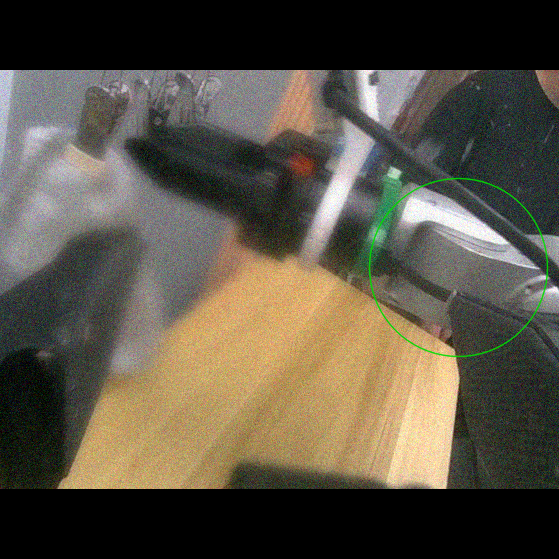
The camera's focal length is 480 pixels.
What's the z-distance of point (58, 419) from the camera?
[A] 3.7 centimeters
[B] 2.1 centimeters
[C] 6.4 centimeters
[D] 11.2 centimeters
[C] 6.4 centimeters
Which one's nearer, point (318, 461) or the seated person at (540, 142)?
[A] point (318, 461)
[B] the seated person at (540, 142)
[A] point (318, 461)
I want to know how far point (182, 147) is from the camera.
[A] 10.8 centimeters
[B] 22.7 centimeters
[B] 22.7 centimeters
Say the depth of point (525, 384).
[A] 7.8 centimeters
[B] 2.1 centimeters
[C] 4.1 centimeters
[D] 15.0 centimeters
[A] 7.8 centimeters
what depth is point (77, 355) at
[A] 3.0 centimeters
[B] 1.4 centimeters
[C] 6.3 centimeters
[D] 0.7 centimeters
[C] 6.3 centimeters
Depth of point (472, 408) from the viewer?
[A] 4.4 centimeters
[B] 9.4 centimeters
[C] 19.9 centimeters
[B] 9.4 centimeters
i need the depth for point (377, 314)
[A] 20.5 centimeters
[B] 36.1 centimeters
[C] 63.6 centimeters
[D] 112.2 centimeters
[C] 63.6 centimeters
